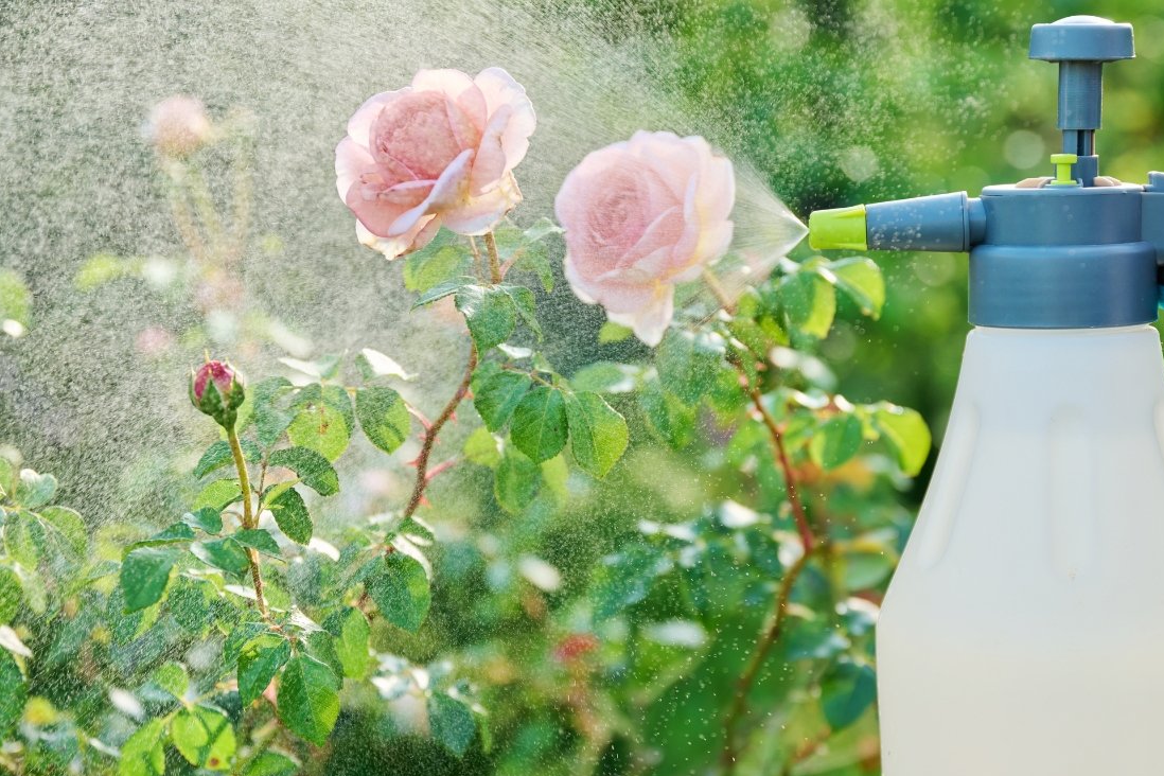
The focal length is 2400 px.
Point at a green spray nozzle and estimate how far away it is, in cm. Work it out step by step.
Pixel: (902, 225)
Endpoints: (809, 229), (983, 219)
Apparent size = sqrt((983 - 809)^2 + (229 - 219)^2) = 174 px
Real size: about 5.6 cm
Depth = focal length * real size / apparent size = 2400 * 5.6 / 174 = 77.2 cm
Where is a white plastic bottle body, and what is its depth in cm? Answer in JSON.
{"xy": [1067, 632], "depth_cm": 74.6}
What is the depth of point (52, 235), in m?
0.947
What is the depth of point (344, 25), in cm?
93.9
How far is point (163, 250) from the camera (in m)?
0.973
